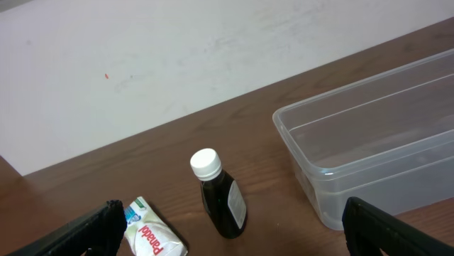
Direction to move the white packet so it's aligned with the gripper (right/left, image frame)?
right
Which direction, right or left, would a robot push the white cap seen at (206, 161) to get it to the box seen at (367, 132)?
right
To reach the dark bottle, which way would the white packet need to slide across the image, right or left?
right
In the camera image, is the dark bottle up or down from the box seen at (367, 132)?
down
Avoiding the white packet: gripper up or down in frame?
up
